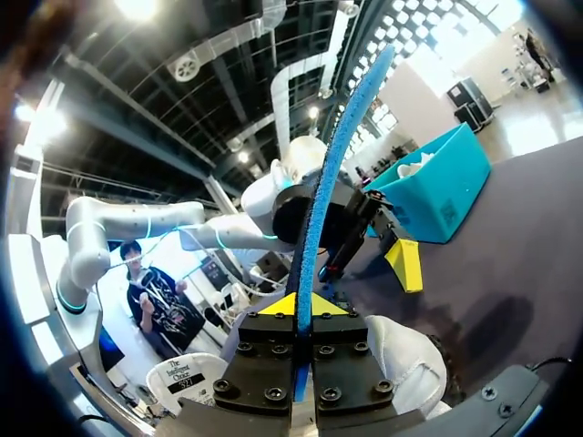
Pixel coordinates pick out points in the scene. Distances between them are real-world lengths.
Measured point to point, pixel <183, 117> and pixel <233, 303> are four hundred forty-one centimetres apart.
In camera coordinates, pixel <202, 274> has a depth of four hundred eleven centimetres.
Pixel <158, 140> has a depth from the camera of three hundred thirty-three centimetres.
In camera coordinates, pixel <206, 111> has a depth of three hundred eighty-four centimetres.
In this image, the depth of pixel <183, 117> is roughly three hundred forty-seven centimetres.
